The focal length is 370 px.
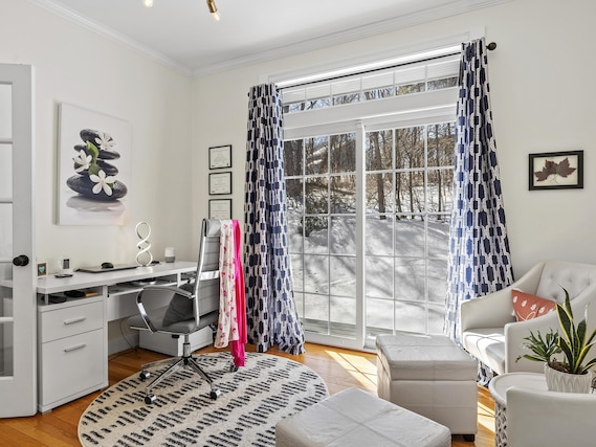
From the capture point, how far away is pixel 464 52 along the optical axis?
2896 millimetres

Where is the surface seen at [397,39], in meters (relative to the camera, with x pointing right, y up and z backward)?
(0.88, 1.62, -3.27)

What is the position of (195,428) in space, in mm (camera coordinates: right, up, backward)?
(-606, -1213, -2217)

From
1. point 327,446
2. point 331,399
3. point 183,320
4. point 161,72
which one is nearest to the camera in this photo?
point 327,446

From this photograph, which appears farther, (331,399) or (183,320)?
(183,320)

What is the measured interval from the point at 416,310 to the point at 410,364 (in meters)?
1.30

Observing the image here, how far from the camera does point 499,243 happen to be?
2797 millimetres

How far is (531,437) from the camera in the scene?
128 cm

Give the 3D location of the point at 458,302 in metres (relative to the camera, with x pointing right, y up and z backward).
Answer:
(1.25, -0.61, -2.90)

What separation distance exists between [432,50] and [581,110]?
1212mm

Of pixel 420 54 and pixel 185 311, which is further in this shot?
pixel 420 54

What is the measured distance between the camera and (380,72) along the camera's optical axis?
3.40 metres

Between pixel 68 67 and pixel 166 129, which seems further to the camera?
pixel 166 129

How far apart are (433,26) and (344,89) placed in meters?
0.91

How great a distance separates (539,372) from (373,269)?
164cm

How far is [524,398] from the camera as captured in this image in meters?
1.29

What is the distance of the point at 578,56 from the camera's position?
2.64 m

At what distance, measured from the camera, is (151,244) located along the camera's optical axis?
3954 millimetres

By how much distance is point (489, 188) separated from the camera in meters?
2.84

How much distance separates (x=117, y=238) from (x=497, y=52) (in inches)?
144

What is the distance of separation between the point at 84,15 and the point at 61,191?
1520mm

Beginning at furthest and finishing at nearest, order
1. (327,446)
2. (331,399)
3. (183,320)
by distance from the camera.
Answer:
1. (183,320)
2. (331,399)
3. (327,446)

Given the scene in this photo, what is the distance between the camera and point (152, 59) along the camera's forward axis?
393cm
